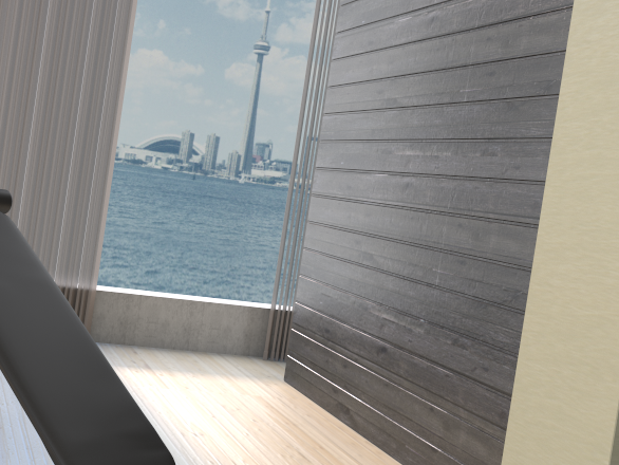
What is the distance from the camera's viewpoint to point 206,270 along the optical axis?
34.5 meters

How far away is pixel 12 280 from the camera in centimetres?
269

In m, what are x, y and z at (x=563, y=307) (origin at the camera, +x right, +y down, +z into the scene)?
(0.31, 0.09, 1.19)

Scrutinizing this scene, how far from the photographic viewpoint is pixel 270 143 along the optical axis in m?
34.1

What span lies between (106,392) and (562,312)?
162 cm

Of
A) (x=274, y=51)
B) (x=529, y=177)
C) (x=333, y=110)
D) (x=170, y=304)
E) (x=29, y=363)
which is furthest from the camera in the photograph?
(x=274, y=51)

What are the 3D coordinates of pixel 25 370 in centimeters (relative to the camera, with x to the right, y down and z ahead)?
(-74, 36, 240)

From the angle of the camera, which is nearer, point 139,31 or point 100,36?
point 100,36

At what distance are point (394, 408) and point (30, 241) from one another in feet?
6.54

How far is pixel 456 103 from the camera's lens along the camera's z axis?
3265mm

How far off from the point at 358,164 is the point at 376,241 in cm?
41

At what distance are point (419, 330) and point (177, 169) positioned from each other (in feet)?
104

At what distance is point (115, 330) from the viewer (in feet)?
15.3

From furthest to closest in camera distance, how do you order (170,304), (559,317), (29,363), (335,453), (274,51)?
(274,51) > (170,304) > (335,453) > (29,363) > (559,317)

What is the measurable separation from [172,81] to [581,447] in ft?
113

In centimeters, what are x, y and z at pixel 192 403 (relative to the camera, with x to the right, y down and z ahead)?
(-46, 67, 369)

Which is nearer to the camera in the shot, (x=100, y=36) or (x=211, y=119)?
(x=100, y=36)

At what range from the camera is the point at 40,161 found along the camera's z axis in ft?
14.3

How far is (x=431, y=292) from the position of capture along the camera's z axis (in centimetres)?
326

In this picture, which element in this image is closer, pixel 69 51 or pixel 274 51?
pixel 69 51

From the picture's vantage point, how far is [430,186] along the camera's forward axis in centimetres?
336

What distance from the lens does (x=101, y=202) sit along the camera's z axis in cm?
449

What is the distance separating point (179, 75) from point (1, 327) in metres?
32.9
